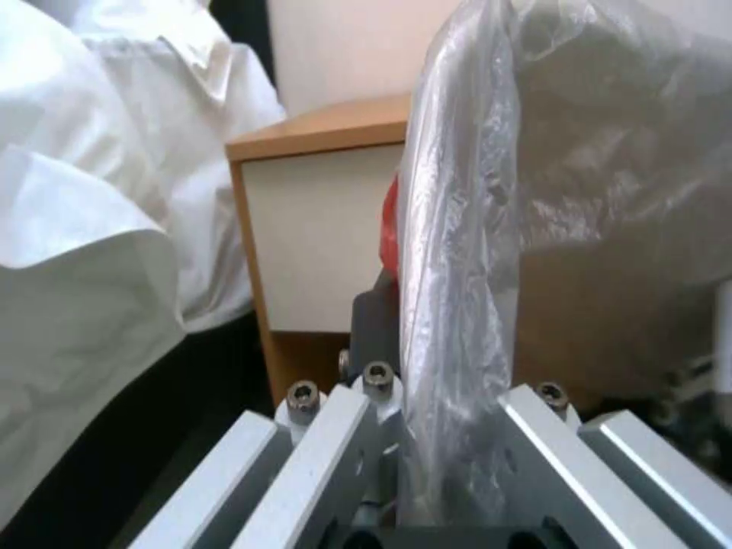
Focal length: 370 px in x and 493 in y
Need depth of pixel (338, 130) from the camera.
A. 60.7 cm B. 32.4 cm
B. 32.4 cm
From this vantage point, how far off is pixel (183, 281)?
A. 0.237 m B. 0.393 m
B. 0.393 m
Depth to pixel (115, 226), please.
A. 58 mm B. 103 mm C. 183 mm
C. 183 mm
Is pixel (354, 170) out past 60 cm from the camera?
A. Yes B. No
B. No
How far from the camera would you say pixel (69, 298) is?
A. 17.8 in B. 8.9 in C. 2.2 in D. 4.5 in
B. 8.9 in
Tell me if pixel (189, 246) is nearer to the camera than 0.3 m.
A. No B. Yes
A. No
